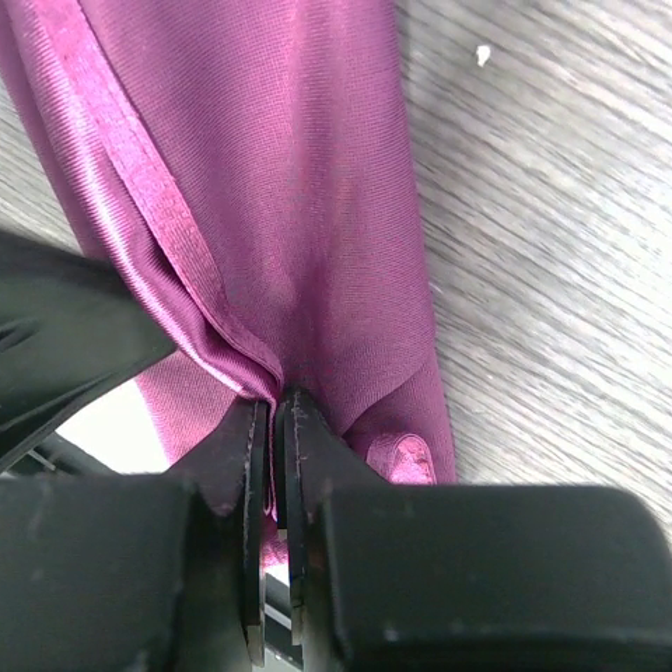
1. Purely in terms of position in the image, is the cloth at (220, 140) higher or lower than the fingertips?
higher
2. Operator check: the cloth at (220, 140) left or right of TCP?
left
